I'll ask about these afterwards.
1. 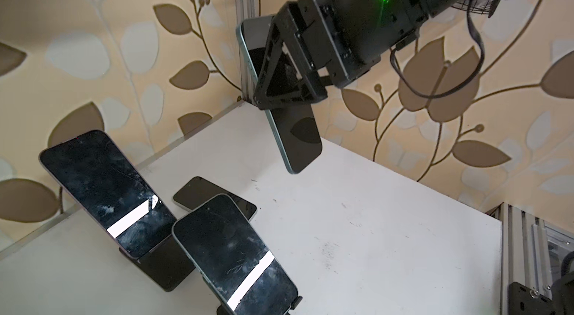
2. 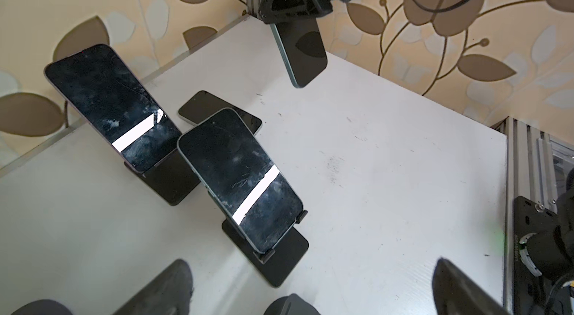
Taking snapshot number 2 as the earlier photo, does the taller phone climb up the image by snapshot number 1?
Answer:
no
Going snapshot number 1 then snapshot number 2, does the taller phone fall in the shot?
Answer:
no
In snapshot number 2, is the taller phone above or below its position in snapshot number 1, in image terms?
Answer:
above
